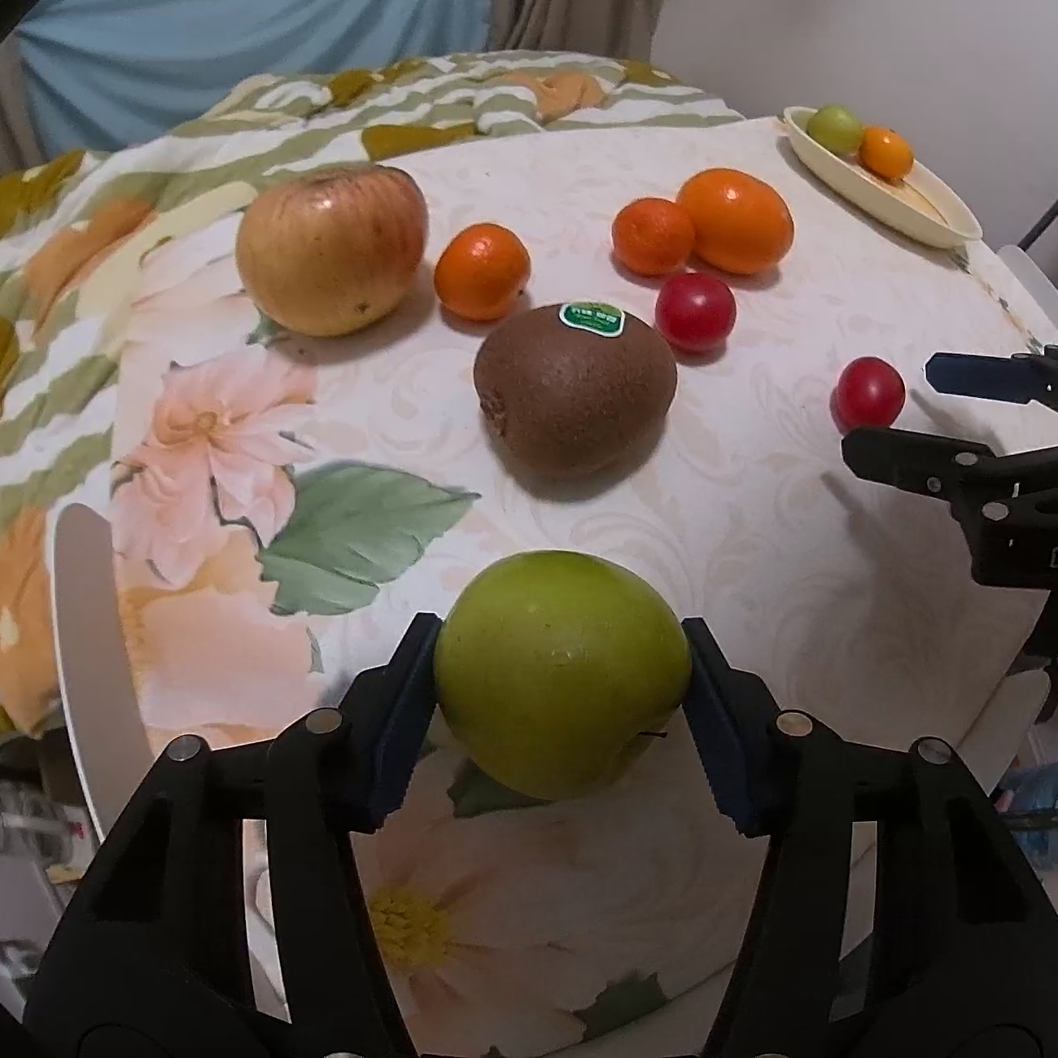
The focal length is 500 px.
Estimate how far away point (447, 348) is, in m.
0.17
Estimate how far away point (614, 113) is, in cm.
71.3
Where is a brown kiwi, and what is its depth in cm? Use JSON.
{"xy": [571, 398], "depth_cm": 12.5}
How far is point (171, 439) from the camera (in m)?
0.14
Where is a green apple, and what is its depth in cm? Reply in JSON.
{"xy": [562, 659], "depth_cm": 8.4}
